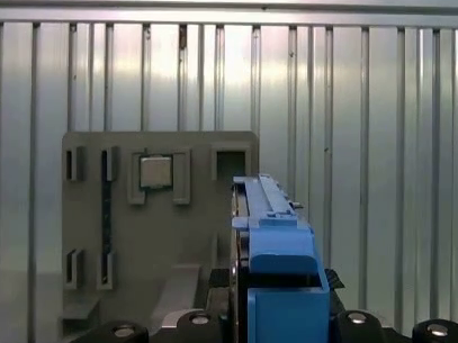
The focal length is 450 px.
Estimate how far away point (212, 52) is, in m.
0.486
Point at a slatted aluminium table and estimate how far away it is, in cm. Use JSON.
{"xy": [423, 178], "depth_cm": 48.7}
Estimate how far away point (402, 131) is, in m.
0.489
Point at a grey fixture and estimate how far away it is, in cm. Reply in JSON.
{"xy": [159, 224], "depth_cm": 47.3}
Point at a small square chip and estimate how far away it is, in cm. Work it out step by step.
Pixel: (154, 171)
Opposite edges: (156, 155), (156, 189)
Apparent span = 189 - 155 = 34 px
Physical span: about 3.5 cm
Distance = focal length * physical span / apparent span = 450 * 3.5 / 34 = 46.3 cm
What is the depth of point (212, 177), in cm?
47.3
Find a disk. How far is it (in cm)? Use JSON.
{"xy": [266, 213], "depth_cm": 15.2}
